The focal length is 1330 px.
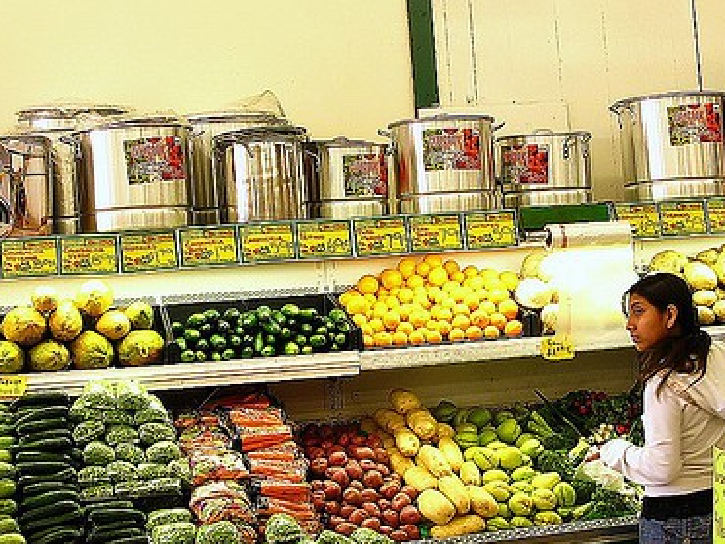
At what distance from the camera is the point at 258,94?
21.5 feet

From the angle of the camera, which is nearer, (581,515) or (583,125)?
(581,515)

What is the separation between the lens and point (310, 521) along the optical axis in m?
4.83

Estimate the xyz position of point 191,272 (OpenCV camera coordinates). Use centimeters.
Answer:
(-72, 0, 558)

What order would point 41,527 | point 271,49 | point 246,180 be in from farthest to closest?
point 271,49 > point 246,180 > point 41,527

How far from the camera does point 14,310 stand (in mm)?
5112

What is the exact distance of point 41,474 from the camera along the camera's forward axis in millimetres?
4693

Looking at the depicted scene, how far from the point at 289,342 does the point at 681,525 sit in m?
1.62

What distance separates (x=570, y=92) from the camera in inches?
273

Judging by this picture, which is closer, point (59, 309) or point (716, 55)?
point (59, 309)

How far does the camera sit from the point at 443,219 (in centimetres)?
561

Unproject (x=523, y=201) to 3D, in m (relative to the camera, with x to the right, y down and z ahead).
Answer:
(0.72, -0.31, 5.99)

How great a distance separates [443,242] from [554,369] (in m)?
1.25

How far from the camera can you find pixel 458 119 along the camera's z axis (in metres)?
5.69

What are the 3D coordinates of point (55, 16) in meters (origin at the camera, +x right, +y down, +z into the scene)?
(-1.47, -1.22, 6.33)

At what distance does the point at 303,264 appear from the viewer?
5.74 m

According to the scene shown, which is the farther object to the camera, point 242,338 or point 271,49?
point 271,49

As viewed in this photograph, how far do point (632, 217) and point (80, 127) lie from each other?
242 cm

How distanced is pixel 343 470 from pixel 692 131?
226cm

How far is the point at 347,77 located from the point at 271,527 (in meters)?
2.73

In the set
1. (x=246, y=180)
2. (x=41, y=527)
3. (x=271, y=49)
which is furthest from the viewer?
(x=271, y=49)

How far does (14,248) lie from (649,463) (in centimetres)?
251

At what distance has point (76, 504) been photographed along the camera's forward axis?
4613mm
